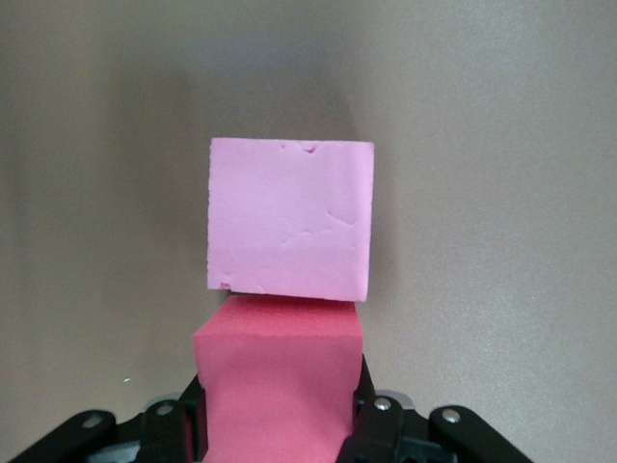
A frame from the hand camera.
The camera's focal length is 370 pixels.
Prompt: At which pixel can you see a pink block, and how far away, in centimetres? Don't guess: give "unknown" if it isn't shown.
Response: column 288, row 219, 14.2 centimeters

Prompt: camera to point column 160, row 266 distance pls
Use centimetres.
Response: 22.0 centimeters

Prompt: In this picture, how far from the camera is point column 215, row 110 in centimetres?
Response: 20.9 centimeters

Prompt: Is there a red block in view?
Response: yes

